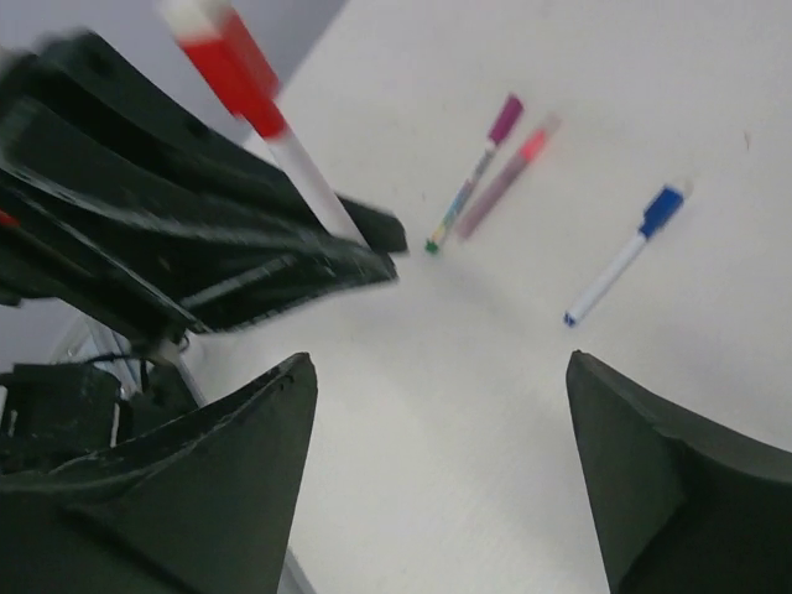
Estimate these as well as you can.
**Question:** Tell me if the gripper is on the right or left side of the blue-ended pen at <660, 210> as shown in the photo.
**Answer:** left

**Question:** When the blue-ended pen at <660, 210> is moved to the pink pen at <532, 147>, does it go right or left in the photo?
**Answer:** left

